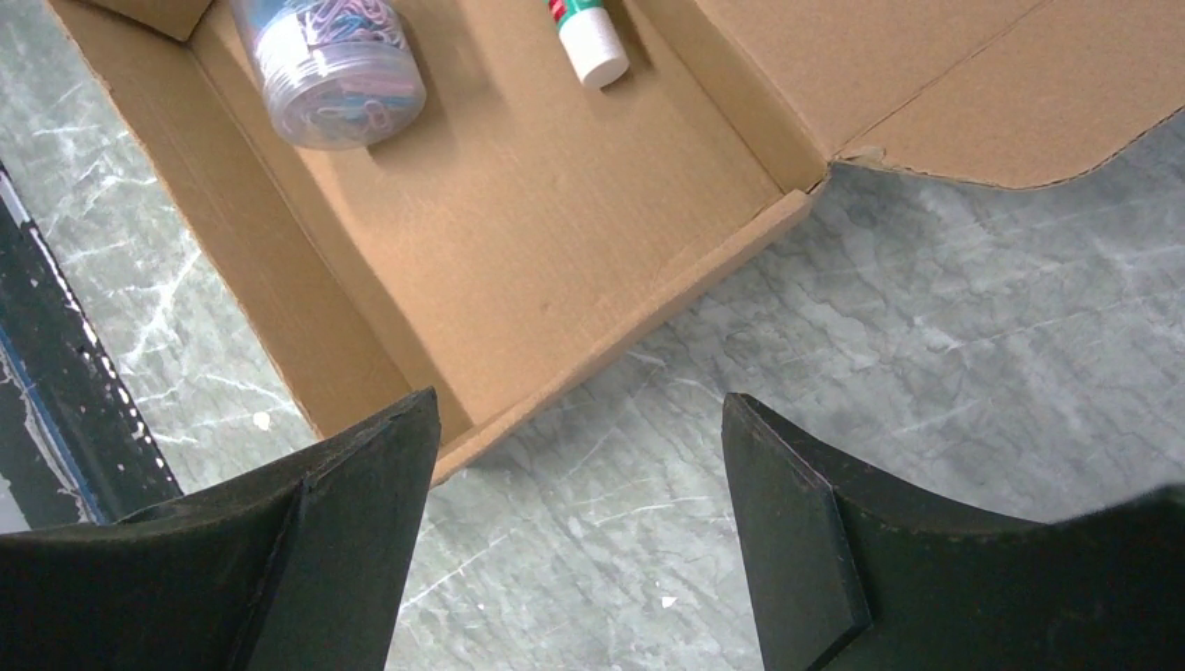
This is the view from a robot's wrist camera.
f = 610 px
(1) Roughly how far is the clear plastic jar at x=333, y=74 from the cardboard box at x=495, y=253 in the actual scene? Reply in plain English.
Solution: Measured point to point, the clear plastic jar at x=333, y=74 and the cardboard box at x=495, y=253 are 3.5 inches apart.
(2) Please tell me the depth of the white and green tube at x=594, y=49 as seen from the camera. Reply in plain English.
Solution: From the look of it, the white and green tube at x=594, y=49 is 8.6 inches from the camera.
